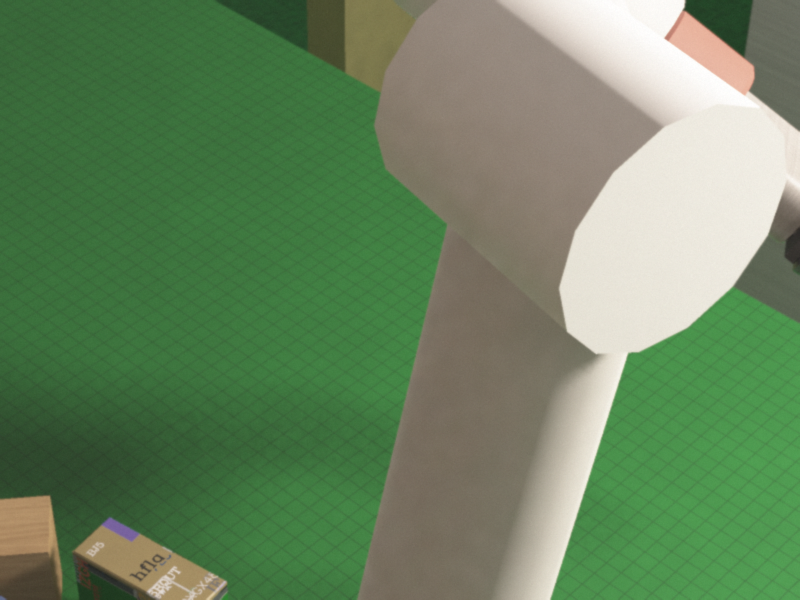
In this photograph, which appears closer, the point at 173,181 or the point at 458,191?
the point at 458,191

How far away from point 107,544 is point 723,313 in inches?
17.86

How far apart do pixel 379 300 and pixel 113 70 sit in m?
0.329

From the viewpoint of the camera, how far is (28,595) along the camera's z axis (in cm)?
103.1

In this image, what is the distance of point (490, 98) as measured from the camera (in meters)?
0.639

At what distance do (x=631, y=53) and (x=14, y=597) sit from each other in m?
0.542

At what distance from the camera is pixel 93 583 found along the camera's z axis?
39.78 inches

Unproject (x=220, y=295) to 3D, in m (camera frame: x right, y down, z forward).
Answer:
(-0.117, -0.003, 1.263)

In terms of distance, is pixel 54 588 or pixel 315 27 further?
pixel 315 27

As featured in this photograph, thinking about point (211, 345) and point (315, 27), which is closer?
point (211, 345)

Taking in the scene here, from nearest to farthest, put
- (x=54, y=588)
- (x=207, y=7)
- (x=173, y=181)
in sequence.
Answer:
(x=54, y=588) → (x=173, y=181) → (x=207, y=7)

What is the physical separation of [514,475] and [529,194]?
12.8cm

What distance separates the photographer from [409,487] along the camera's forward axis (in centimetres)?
73.1

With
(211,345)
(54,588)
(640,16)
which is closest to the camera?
(640,16)

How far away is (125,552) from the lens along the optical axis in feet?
3.294

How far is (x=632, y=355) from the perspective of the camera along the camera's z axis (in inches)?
48.19

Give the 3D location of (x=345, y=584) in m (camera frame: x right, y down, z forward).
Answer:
(-0.030, 0.158, 1.080)

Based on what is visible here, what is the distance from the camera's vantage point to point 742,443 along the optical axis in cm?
116.6

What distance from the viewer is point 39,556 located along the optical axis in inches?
39.85

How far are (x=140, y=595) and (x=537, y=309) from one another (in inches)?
15.68

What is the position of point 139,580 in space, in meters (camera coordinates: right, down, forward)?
(-0.133, 0.143, 0.990)

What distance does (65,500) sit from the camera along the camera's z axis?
3.691ft

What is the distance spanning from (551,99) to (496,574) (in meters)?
0.200
